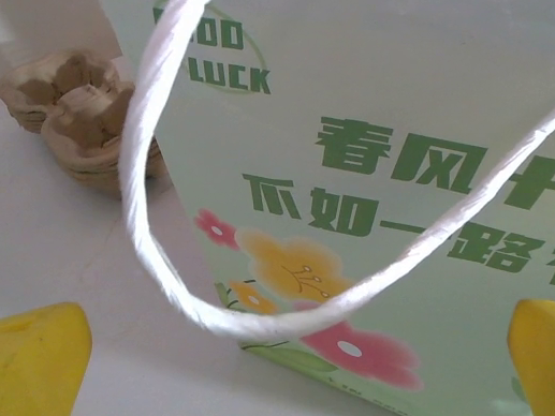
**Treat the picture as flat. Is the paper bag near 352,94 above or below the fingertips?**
above

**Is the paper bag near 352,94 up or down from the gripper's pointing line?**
up

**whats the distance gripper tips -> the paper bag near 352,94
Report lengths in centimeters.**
5.6 centimetres

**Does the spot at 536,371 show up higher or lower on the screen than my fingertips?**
lower

